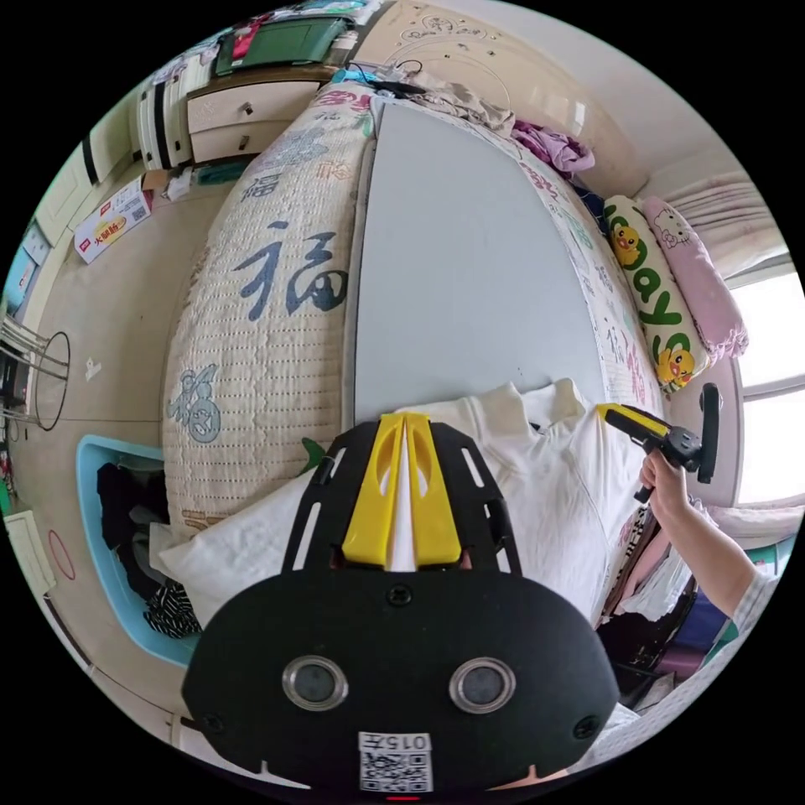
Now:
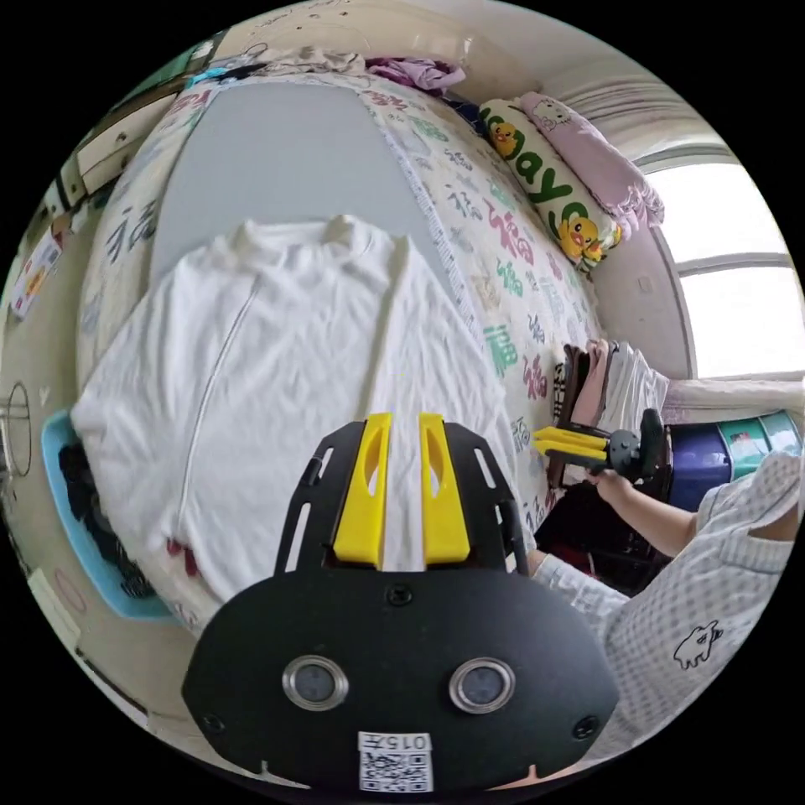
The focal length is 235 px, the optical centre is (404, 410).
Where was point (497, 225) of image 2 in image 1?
[628, 366]
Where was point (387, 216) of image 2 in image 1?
[581, 375]
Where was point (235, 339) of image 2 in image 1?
hidden
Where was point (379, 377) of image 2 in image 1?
[554, 561]
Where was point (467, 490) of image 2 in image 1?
on the gripper
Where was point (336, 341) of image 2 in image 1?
[541, 534]
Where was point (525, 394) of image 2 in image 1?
[616, 543]
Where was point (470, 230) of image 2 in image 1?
[617, 379]
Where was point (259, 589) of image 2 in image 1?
on the gripper
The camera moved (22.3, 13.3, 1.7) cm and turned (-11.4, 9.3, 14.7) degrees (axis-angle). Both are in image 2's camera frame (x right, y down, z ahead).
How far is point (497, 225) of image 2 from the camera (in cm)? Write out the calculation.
Match in image 1: (628, 366)
Lens distortion: too large to triangulate
Estimated depth: about 48.4 cm
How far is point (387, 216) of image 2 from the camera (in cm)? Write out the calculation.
Match in image 1: (581, 375)
Lens distortion: too large to triangulate
Estimated depth: about 30.4 cm
